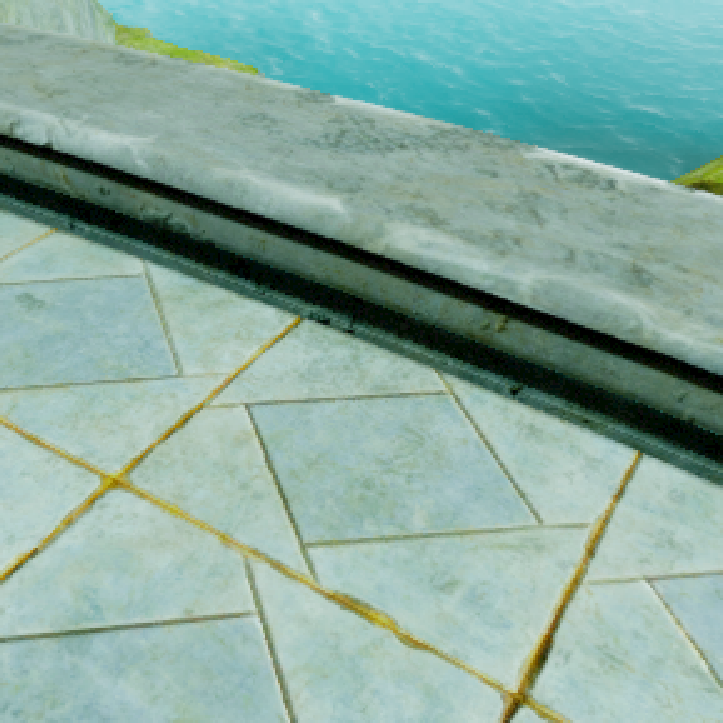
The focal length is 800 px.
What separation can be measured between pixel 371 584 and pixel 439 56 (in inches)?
1473

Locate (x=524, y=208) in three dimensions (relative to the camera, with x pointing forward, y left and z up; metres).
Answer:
(2.11, -0.37, 0.34)

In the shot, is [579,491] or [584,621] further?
[579,491]

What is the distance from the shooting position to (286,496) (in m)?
1.68

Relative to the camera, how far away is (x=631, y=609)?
5.15 ft

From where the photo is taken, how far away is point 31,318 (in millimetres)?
2115

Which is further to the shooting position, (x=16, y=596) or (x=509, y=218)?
(x=509, y=218)

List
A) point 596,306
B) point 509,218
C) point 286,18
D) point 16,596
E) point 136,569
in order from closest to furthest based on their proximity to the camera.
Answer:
point 16,596
point 136,569
point 596,306
point 509,218
point 286,18

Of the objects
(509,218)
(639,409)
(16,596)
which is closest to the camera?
(16,596)

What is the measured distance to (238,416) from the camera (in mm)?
1867

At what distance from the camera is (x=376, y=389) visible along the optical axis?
2016 mm

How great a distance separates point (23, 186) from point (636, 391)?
189 cm

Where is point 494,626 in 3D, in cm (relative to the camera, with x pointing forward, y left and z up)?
(148, -24, -50)

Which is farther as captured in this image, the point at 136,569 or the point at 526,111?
the point at 526,111

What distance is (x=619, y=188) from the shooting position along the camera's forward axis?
225cm

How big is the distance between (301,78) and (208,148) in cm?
3473

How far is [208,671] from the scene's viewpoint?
1.30 meters

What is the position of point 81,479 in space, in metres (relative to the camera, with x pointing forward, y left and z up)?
(1.64, 0.60, -0.25)

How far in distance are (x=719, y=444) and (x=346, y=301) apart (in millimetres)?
928

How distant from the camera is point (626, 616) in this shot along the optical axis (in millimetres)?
1553

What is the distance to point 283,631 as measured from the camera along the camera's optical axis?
1.40 m

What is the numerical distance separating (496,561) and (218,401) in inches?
29.3

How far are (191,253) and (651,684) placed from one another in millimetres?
1614
